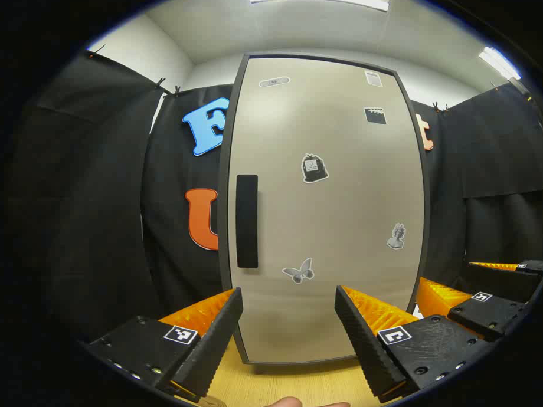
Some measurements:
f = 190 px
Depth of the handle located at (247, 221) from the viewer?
about 0.248 m

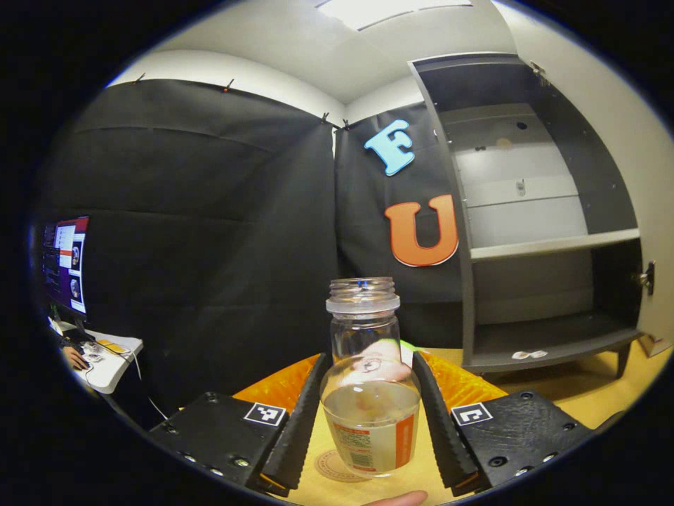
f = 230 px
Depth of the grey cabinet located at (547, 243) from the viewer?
about 0.195 m

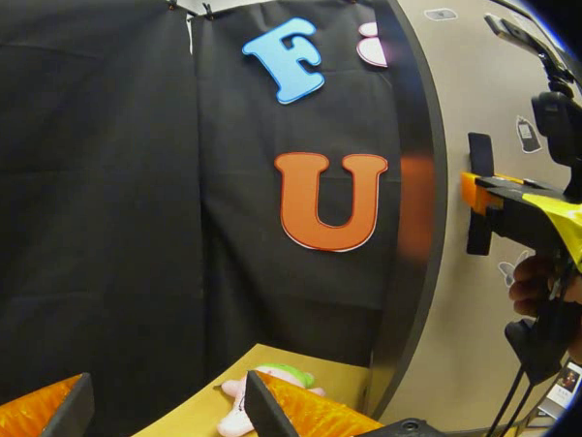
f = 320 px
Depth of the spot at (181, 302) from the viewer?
about 0.882 m

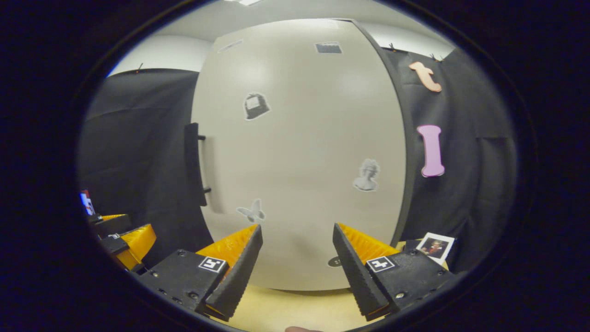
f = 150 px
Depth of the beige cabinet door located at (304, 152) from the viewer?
about 0.213 m

